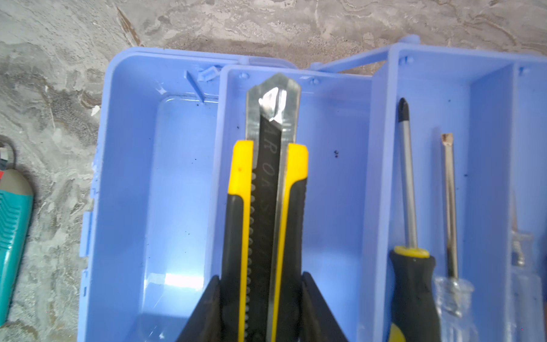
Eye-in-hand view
Operator: How far into the scene is the spot at pixel (94, 115), counting from the camera? [mm] A rough figure will do. Digits only.
Robot: 211
Operator: Can you estimate how far the spot at pixel (51, 323) is from the spot at pixel (205, 196)? [mm] A rough figure will do. Digits only.
Robot: 216
Operator: camera to the spot at pixel (422, 95) distance pls
[mm] A rough figure will do. Digits only.
Robot: 121
